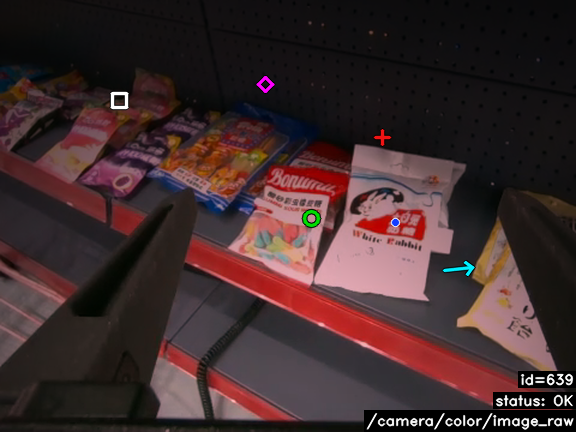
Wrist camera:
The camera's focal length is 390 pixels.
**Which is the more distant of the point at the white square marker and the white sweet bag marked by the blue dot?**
point at the white square marker

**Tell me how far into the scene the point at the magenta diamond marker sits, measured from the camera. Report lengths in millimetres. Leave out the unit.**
714

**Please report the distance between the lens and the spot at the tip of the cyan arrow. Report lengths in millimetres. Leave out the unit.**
497

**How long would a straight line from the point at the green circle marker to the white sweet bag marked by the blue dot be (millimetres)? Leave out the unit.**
111

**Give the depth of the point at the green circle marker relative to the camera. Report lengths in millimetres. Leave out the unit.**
534

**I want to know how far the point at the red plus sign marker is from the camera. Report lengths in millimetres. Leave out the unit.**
652

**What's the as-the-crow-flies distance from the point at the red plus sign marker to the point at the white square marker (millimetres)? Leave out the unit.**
566

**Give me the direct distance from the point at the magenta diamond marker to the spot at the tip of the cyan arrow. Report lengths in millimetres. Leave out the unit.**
464

